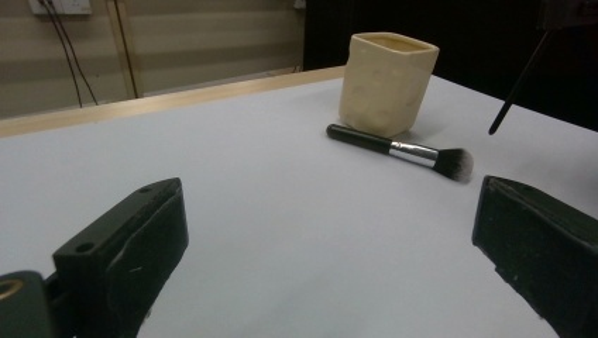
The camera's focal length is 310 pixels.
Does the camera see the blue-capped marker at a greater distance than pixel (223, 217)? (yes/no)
Can't see any blue-capped marker

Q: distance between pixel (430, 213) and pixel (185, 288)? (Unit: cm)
21.3cm

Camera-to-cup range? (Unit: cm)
33.2cm

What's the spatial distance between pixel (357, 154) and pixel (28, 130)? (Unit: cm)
39.0cm

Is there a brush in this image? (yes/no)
Yes

